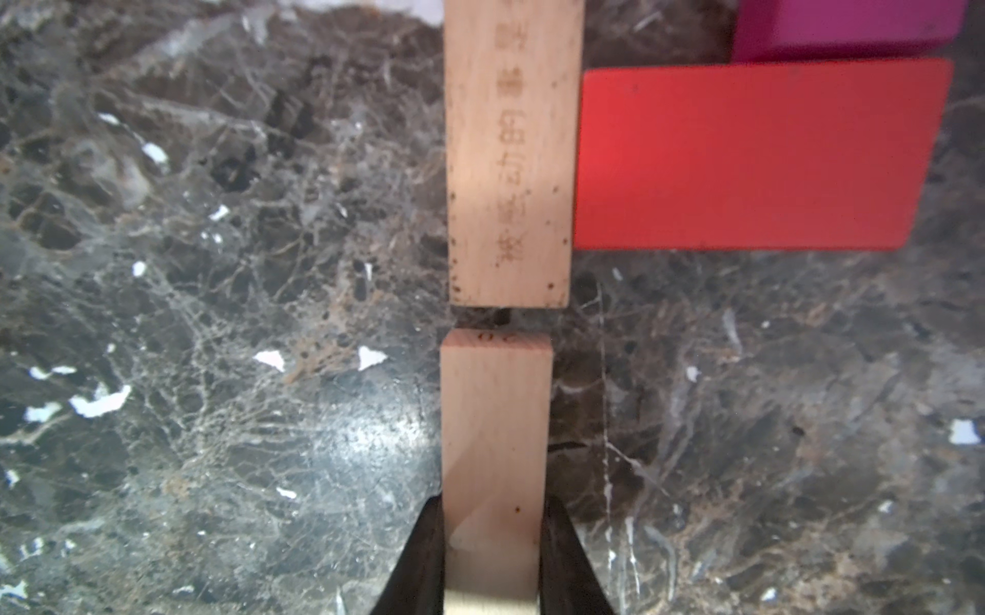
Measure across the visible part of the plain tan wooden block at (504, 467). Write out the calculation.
Physical size ≈ 2.4 cm
Edge pixels: (442, 467), (545, 467)
Size in the image = 545 - 442 = 103 px
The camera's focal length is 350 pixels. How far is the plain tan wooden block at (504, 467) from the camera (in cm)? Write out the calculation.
Distance = focal length × physical size / size in the image = 350 × 2.4 / 103 = 8.2 cm
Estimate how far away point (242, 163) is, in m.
0.084
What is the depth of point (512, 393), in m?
0.077
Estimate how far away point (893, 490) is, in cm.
8.9
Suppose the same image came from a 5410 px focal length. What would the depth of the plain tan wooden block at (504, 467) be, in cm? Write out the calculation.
Distance = focal length × physical size / size in the image = 5410 × 2.4 / 103 = 126.1 cm
